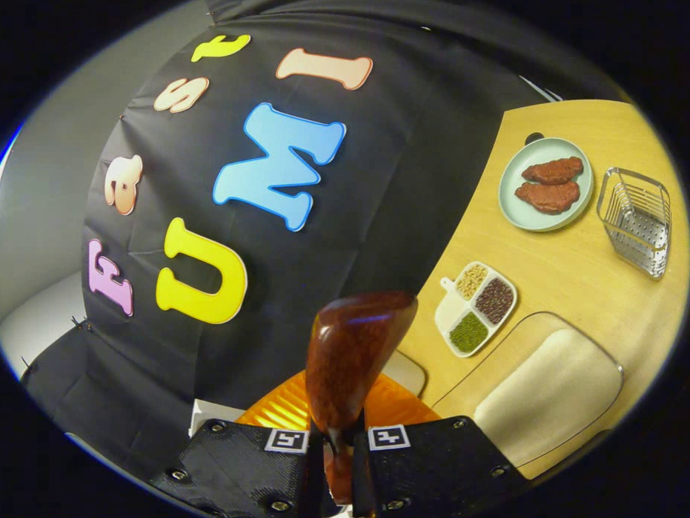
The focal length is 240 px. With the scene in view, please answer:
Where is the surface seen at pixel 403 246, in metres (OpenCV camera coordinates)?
(0.155, -0.039, 0.622)

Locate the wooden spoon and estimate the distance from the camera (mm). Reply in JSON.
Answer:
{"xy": [351, 363], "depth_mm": 64}

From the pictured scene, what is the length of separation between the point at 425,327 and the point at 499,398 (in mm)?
279

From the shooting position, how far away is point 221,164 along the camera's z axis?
21.77 inches

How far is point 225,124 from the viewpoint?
0.52 metres

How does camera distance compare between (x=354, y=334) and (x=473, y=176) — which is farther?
(x=473, y=176)

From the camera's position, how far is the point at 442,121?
509 millimetres

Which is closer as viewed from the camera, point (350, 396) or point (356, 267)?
point (350, 396)

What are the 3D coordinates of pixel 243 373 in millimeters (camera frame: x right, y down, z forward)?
(-339, 437, 670)

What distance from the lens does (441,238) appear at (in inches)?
24.22

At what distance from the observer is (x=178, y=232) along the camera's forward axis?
1.873ft

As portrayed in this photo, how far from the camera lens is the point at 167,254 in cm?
57.9

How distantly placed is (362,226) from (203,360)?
0.72m

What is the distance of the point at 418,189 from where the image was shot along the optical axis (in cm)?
58.1

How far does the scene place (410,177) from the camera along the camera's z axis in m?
0.57

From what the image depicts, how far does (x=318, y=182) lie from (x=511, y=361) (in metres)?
0.59

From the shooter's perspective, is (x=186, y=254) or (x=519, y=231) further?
(x=186, y=254)

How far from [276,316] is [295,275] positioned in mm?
150
